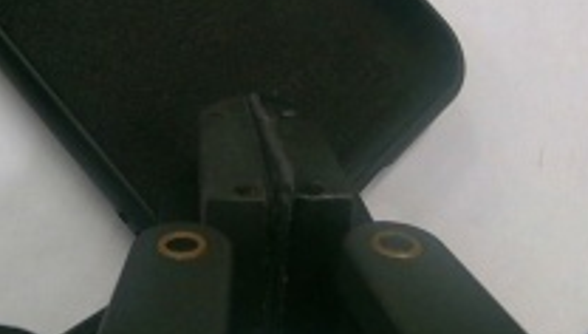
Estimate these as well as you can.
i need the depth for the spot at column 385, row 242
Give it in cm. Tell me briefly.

The distance from the camera to the spot at column 385, row 242 is 7.5 cm.

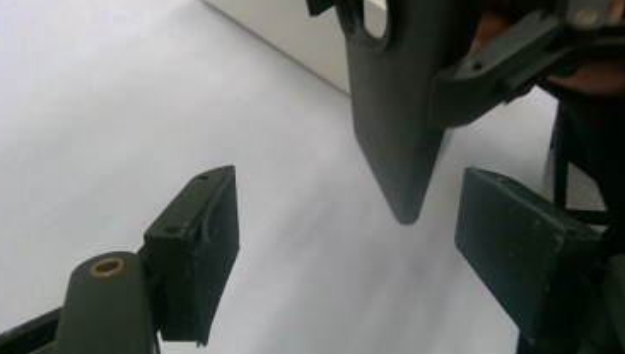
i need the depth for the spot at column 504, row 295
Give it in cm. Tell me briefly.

The distance from the camera to the spot at column 504, row 295 is 8.8 cm.

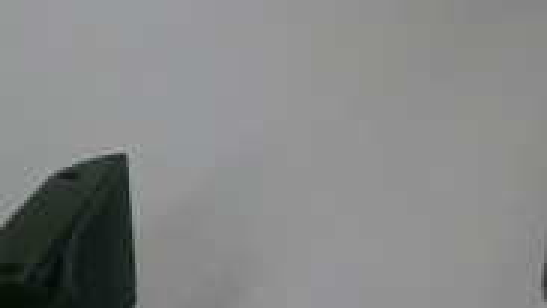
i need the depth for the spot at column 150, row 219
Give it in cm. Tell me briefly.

The distance from the camera to the spot at column 150, row 219 is 16.6 cm.

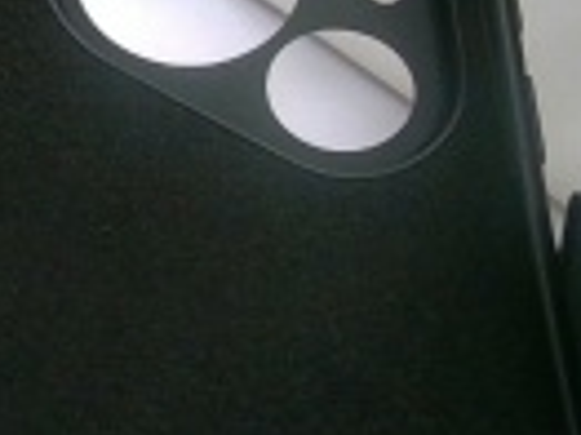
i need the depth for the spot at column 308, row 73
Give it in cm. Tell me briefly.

The distance from the camera to the spot at column 308, row 73 is 33.1 cm.

